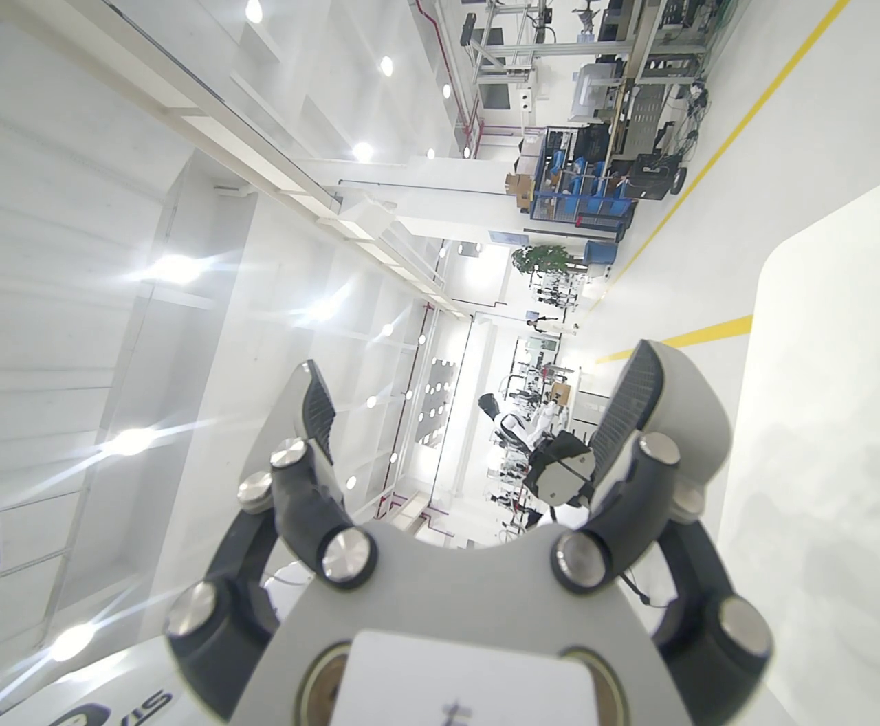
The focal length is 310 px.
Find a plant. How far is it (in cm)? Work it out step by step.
Pixel: (542, 258)
Opposite edges: (512, 261), (568, 257)
Apparent size = √((568 - 512)² + (261 - 257)²) = 56 px
Real size ≈ 105.6 cm
Depth = focal length × real size / apparent size = 310 × 105.6 / 56 = 584.6 cm
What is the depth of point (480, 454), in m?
7.784
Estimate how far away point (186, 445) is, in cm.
399.0
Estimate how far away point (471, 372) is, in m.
8.236
